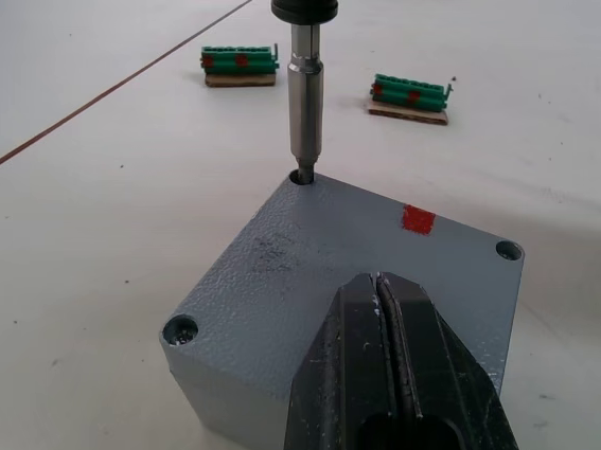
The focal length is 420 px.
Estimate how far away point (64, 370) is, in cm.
14.0
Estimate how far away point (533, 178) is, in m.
0.235
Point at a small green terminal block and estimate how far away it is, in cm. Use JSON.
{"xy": [394, 90], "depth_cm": 26.0}
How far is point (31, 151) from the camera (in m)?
0.211
